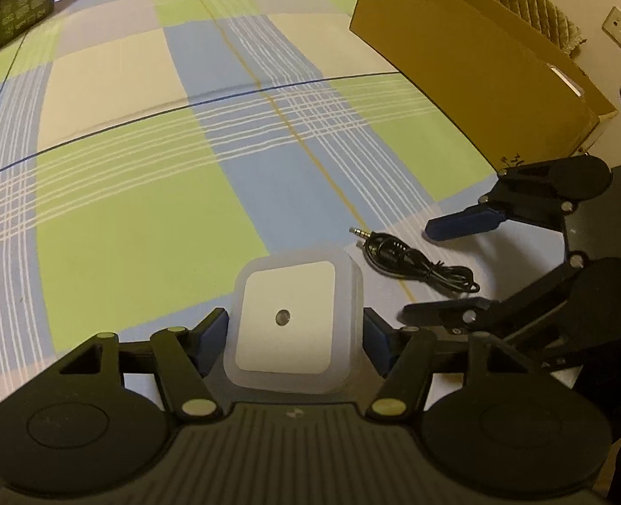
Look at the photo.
Could you tell me how far apart the white square night light at (288, 323) and the brown cardboard box at (475, 66) really are in millimeters?
313 mm
nearer the camera? the white square night light at (288, 323) or point (74, 222)
the white square night light at (288, 323)
Would you say point (340, 331) sits under 80 mm away from the camera? True or false?
false
